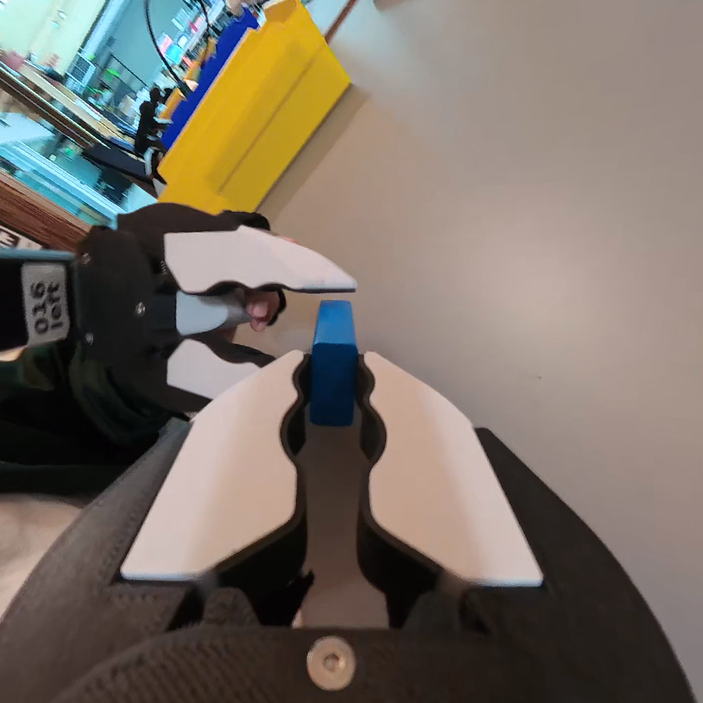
Query: quick check: the surface at x=55, y=17 or the surface at x=488, y=52 closer to cam?
Result: the surface at x=488, y=52
Query: Is the surface at x=373, y=528 at a shallower depth than the surface at x=217, y=97?
Result: yes
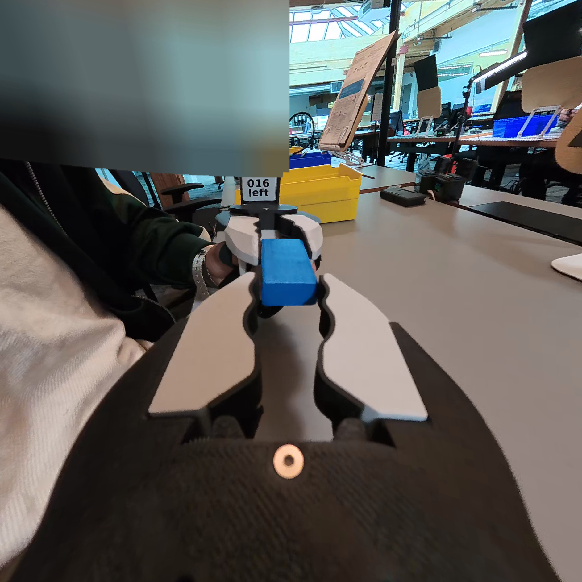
Query: quick check: the surface at x=451, y=149 or the surface at x=517, y=122 closer to cam?
Result: the surface at x=517, y=122
Query: Is the surface at x=325, y=276 at a shallower depth than the surface at x=498, y=14?
Result: yes
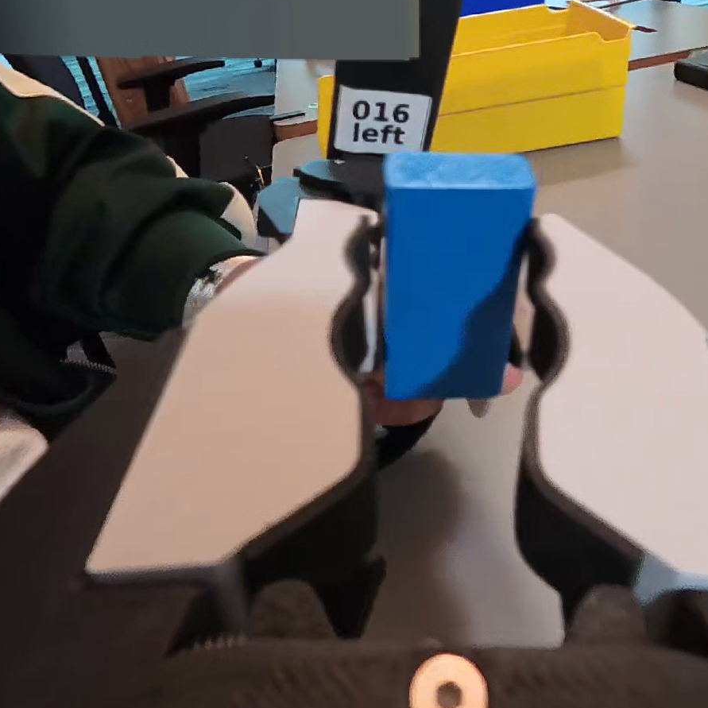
Query: quick check: the surface at x=286, y=205 or the surface at x=30, y=396 closer to cam?
Result: the surface at x=286, y=205
Query: Is the surface at x=44, y=149 at a shallower depth than the surface at x=358, y=213?
Result: no
